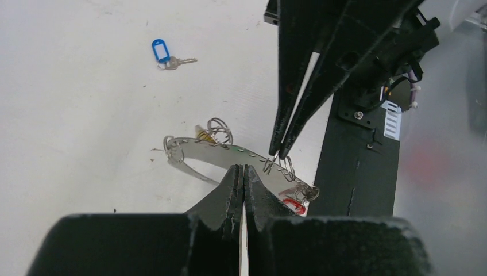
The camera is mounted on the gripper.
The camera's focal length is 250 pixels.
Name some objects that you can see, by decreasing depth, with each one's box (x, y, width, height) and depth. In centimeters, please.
1. blue key tag: [152, 39, 18, 24]; 41.1 cm
2. silver key: [165, 56, 33, 14]; 40.8 cm

